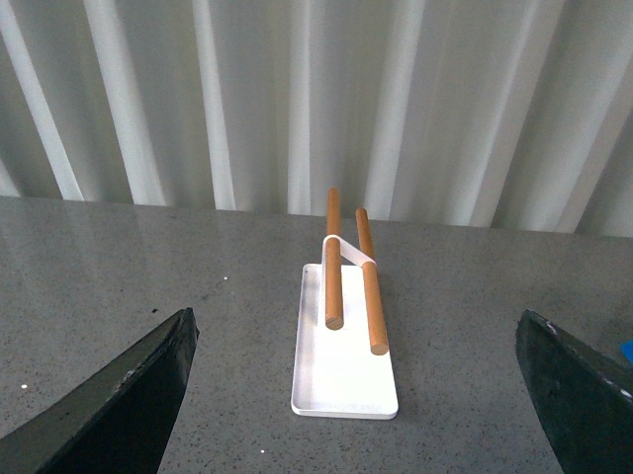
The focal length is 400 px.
The point at (69, 412) lies at roughly 6 cm from the camera.
The distance between the lens and the point at (539, 371) is 9 cm.
From the viewpoint of this photo, the point at (494, 113) is 62 cm away.
Of the point at (207, 280) and the point at (429, 423), the one farther from the camera is the point at (207, 280).
